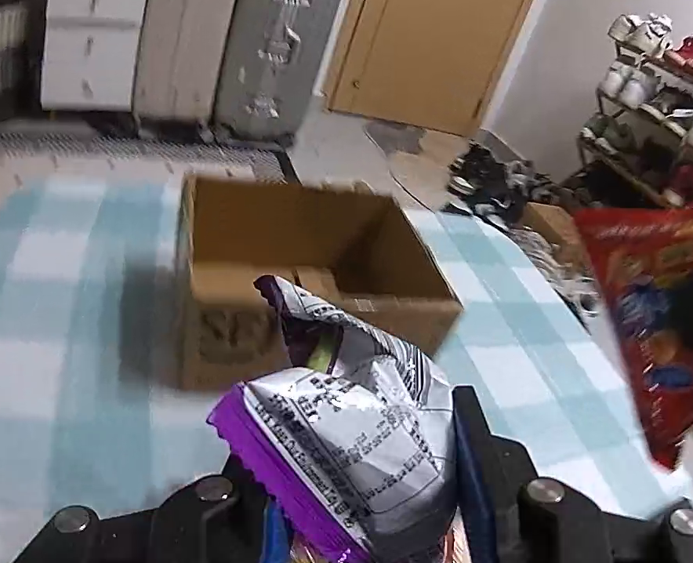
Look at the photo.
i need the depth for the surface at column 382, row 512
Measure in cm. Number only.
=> 8.9
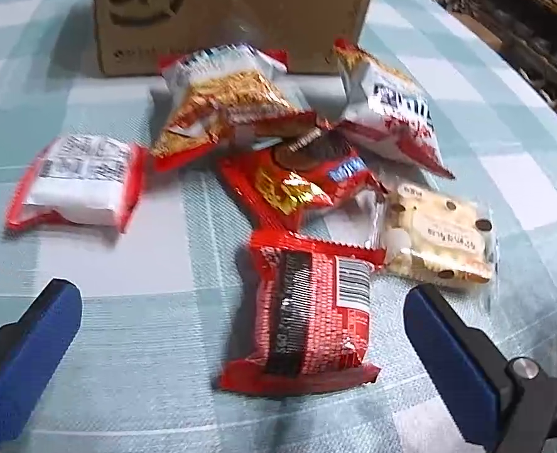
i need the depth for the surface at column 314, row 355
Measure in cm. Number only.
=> 14.2
